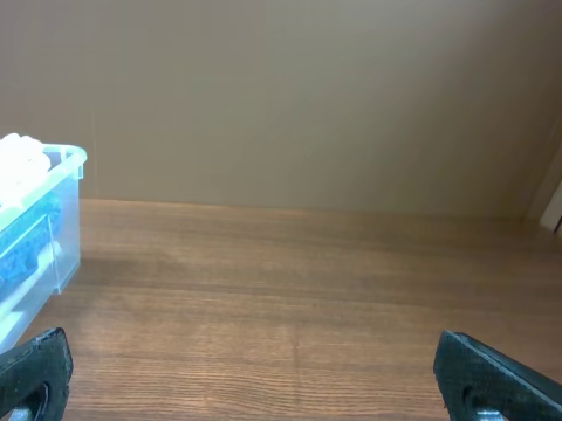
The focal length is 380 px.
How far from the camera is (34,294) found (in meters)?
0.342

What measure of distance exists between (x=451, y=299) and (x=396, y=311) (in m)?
0.080

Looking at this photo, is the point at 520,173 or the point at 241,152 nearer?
the point at 241,152

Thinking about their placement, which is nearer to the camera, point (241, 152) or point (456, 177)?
point (241, 152)

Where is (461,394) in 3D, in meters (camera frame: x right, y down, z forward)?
(0.041, 0.041, 0.087)

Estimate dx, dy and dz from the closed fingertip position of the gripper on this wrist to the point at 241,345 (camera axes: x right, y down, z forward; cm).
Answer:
(-3.2, 9.1, 25.7)

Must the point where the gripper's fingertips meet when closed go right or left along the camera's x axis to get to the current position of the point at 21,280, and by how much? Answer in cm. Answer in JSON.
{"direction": "left", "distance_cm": 21.5}

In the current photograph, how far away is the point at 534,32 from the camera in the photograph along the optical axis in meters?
0.556

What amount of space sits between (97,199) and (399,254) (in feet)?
1.559

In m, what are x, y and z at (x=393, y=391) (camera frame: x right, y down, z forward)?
(0.096, 0.154, 0.326)

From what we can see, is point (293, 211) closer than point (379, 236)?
No

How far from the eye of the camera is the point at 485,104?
597 millimetres

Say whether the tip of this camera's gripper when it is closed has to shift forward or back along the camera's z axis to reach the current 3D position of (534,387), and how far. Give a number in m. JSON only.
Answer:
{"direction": "back", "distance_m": 0.027}

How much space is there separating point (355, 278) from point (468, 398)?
39.5cm

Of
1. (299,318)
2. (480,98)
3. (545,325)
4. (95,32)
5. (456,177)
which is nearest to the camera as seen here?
(299,318)

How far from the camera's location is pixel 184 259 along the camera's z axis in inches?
18.61

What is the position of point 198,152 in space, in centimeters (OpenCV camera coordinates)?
(-12.9, -9.1, 58.8)

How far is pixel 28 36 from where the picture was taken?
0.495 metres

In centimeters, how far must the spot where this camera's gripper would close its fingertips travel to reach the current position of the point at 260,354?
26.8

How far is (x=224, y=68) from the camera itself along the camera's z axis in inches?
21.14

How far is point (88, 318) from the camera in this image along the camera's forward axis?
0.359 meters

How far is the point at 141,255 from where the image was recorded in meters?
0.467

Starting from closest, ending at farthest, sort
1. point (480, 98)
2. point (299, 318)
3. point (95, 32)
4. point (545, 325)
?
point (299, 318), point (545, 325), point (95, 32), point (480, 98)

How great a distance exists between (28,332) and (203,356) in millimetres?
163

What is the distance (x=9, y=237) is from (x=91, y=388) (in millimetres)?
133

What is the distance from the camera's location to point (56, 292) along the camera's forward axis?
15.17 inches

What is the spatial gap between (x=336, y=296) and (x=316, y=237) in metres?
0.136
